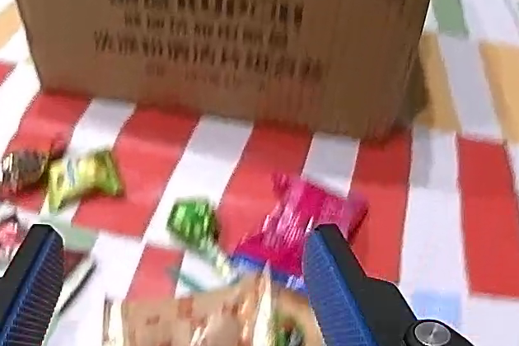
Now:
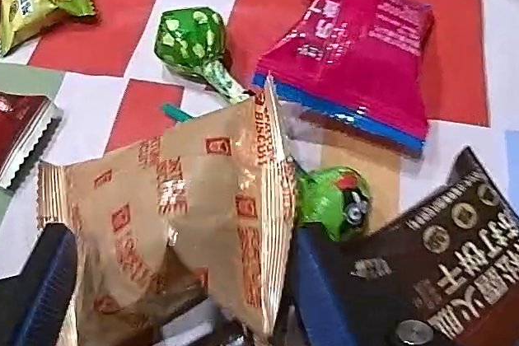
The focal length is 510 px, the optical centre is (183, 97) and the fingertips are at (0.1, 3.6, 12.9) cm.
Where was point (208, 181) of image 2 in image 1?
[223, 331]
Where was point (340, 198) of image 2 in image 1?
[283, 334]
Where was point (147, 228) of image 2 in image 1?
out of view
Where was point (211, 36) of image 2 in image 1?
[207, 220]
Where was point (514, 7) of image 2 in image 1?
[434, 195]
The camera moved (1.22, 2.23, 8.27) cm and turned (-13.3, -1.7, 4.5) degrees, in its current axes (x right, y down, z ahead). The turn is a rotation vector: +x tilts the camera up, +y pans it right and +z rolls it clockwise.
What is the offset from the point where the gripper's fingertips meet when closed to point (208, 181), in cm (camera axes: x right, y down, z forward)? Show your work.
Same point in image 1: (223, 331)
Lens distortion: too large to triangulate
Estimated depth: about 11.8 cm
Right of the camera = (x - centre x) * depth / focal length = (208 - 183) * 11.8 / 510 = 0.6 cm
Down from the camera = (y - centre y) * depth / focal length = (181 - 97) * 11.8 / 510 = 1.9 cm
Offset = (right, down, depth) - fingertips = (0.6, 1.9, 11.8) - (0.1, 3.6, 12.9) = (0.5, -1.7, -1.1) cm
Between the fingers? no
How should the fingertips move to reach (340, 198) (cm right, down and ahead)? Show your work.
Same point in image 1: (283, 334)
Lens distortion: too large to triangulate
Estimated depth: about 12.9 cm
Right of the camera: about 4.2 cm
Down from the camera: about 2.7 cm
Offset = (right, down, depth) - fingertips = (4.2, 2.7, 12.9) - (0.1, 3.6, 12.9) = (4.1, -0.9, 0.0) cm
Between the fingers? maybe
